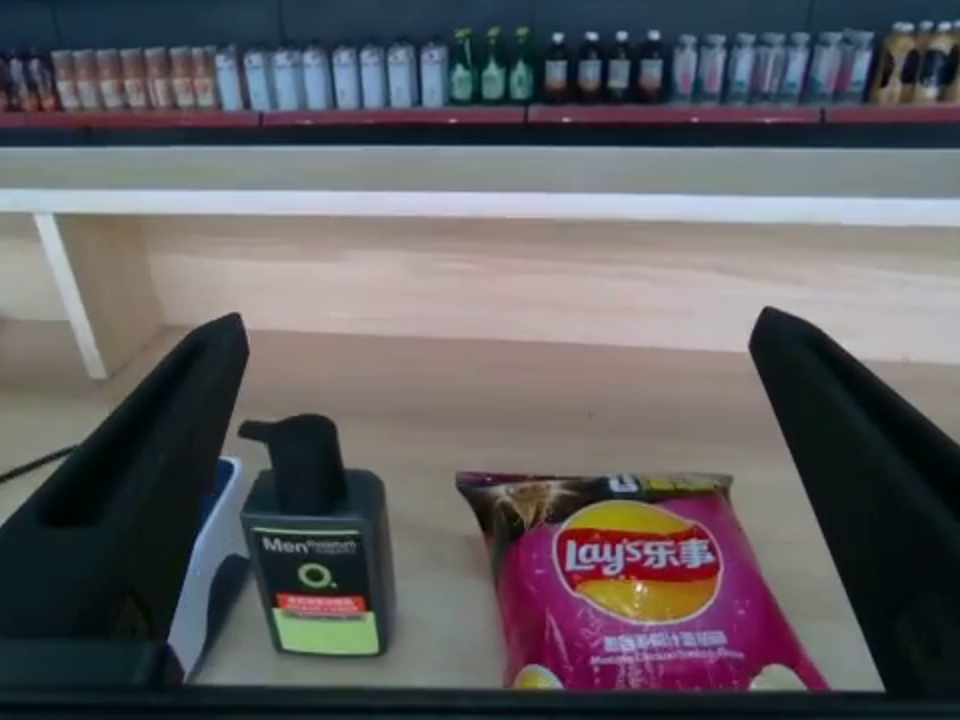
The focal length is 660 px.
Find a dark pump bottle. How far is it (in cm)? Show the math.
Location: (313, 517)
Edges: (249, 544), (386, 529)
Span in the image = √((386 − 249)² + (544 − 529)²) = 138 px
Physical span ≈ 5.4 cm
Distance from the camera = focal length × physical span / span in the image = 660 × 5.4 / 138 = 25.8 cm
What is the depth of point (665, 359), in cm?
49.3
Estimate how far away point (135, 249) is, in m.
0.55
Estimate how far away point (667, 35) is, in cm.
163.8
